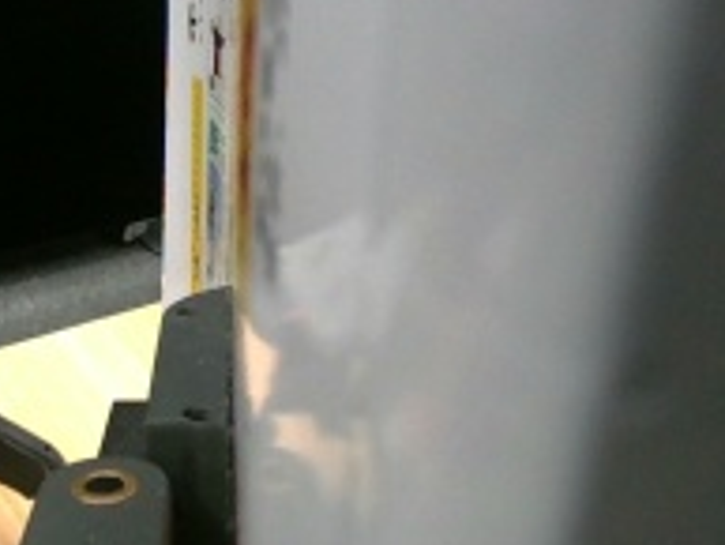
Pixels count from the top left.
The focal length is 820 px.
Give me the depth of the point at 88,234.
5.0 ft
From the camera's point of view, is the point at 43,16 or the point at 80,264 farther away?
The point at 80,264
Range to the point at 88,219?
4.9 ft
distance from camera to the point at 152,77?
4.7 ft
